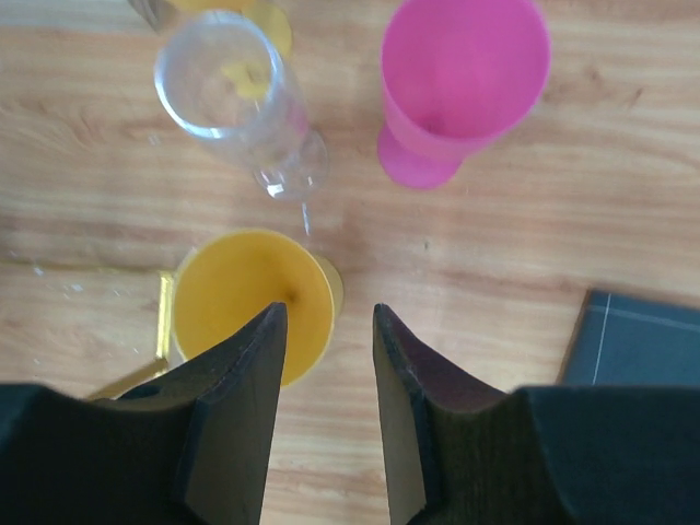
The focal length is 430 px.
The point at (596, 249) has a depth from the camera of 361 millimetres.
Straight-line distance, the point at (649, 117) to the point at (596, 249): 121 millimetres.
Along the camera's viewing axis, the point at (81, 147) is 385 millimetres out.
Relative to the camera, the point at (326, 436) sits at a depth of 373 millimetres.
